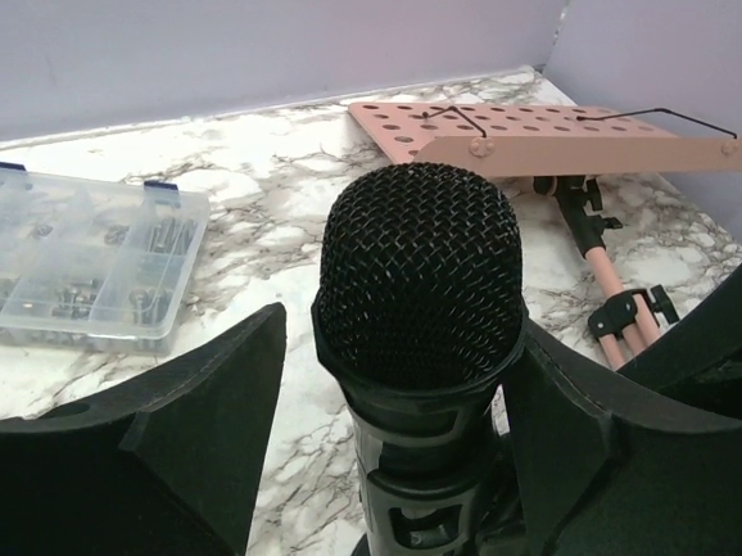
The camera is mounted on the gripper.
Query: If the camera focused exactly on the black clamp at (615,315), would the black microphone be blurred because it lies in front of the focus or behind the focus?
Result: In front of the focus.
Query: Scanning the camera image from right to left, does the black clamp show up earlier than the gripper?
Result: Yes.
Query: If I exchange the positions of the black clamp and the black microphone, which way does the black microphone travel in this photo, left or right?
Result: Right.
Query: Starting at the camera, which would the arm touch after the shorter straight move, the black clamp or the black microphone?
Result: The black microphone.
